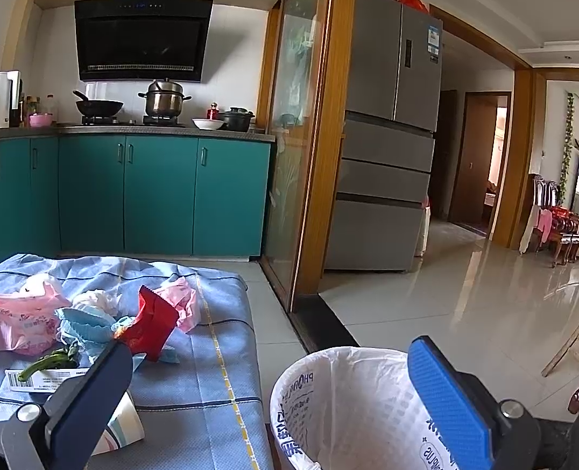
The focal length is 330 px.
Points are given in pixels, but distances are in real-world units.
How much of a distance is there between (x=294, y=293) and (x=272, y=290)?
0.843 ft

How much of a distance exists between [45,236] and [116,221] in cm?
44.3

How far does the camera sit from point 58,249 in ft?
5.295

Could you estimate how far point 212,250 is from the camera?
6.460ft

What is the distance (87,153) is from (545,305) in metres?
3.278

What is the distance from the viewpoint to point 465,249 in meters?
3.173

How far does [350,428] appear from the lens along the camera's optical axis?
1.550ft

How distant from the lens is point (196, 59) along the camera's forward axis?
194.6 cm

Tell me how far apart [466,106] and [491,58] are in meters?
0.976

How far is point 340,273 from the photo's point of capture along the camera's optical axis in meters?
2.109

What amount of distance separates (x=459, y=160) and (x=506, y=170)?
86.5cm

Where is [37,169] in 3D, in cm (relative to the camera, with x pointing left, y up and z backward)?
(123.6, 34.2, -126.7)

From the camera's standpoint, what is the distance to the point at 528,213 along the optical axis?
134.46 inches

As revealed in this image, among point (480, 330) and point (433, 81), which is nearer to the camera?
point (480, 330)

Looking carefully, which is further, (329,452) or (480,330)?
(480,330)

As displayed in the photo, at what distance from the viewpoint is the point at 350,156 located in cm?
186.0

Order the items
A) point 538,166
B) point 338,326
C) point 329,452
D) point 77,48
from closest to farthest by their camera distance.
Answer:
1. point 329,452
2. point 338,326
3. point 77,48
4. point 538,166

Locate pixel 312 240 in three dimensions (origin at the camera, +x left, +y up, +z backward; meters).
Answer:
(-0.110, -0.024, -1.602)

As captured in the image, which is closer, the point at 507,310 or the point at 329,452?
the point at 329,452

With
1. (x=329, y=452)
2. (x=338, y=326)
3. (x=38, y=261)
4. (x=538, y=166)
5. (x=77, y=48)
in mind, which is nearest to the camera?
(x=329, y=452)

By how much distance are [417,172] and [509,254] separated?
2268 mm

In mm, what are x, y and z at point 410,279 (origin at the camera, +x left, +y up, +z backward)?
(-840, -300, -2173)

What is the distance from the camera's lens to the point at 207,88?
2.145 meters
